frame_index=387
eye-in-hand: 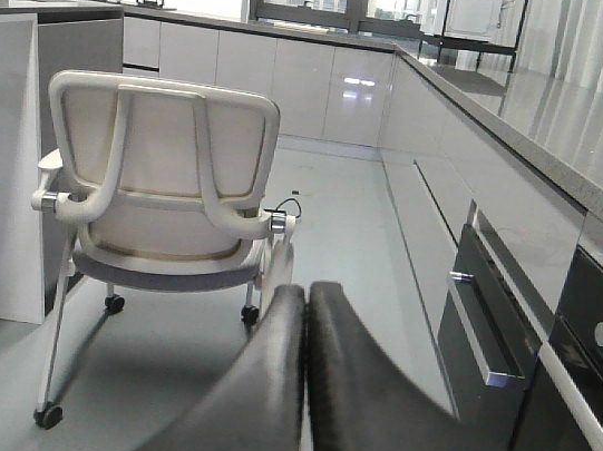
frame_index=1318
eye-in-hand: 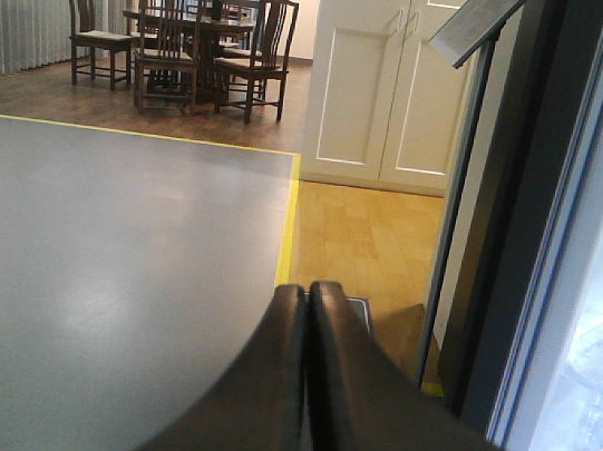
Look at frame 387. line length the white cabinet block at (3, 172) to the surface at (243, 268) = 2.5ft
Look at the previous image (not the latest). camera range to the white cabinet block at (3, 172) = 5.0ft
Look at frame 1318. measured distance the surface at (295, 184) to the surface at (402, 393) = 10.4ft
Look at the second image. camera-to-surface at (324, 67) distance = 10.3ft
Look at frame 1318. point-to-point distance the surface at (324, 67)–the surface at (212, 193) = 3.2ft
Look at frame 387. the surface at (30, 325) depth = 5.6ft
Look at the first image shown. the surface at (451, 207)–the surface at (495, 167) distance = 1.3ft
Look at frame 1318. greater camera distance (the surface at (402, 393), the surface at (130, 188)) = the surface at (130, 188)
